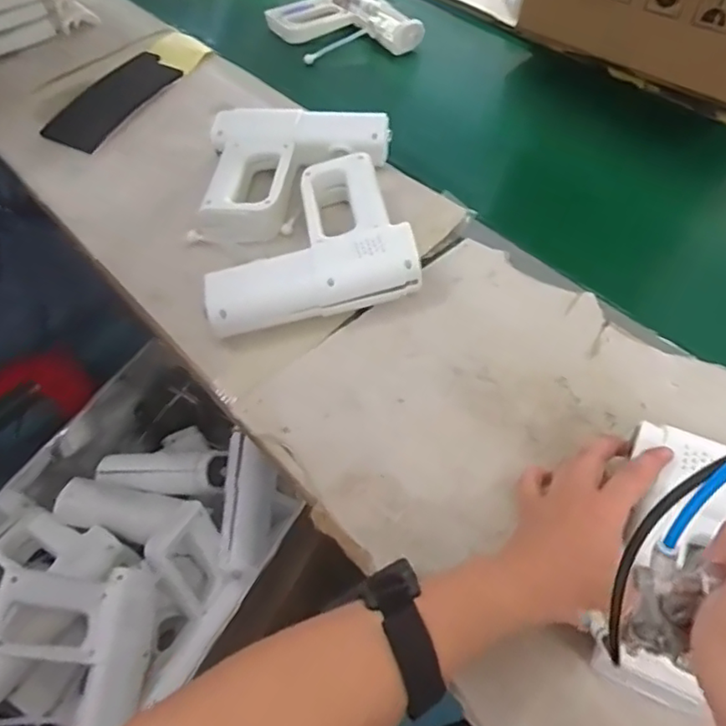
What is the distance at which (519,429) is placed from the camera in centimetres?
53.4

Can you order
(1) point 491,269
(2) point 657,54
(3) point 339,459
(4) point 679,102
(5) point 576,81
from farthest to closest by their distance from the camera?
(5) point 576,81 → (4) point 679,102 → (2) point 657,54 → (1) point 491,269 → (3) point 339,459

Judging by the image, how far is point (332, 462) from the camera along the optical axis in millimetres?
518

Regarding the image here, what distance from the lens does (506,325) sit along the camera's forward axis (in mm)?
584

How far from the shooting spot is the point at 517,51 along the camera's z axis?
0.906 metres

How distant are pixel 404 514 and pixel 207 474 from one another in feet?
1.543

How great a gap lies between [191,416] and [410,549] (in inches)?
30.45

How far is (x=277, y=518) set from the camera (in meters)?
0.939

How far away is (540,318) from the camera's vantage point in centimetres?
58.4

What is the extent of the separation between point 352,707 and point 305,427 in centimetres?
23.1

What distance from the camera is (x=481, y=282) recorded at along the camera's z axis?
0.616m

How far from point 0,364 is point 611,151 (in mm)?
1028

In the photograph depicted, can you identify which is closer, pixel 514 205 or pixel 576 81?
pixel 576 81

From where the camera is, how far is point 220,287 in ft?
1.809

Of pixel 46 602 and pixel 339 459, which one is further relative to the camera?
pixel 46 602

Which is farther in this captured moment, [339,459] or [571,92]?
[571,92]

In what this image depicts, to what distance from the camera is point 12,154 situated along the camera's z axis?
0.743 m

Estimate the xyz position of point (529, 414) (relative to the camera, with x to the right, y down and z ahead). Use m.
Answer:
(0.150, 0.043, 0.540)

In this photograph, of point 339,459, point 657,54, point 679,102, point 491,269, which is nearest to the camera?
point 339,459

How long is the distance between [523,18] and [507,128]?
0.643ft

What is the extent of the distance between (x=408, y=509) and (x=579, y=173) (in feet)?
2.489

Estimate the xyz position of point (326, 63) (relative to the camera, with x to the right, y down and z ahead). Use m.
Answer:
(-0.058, -0.485, 0.892)

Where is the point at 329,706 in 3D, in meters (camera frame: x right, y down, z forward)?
(-0.017, 0.178, 0.341)
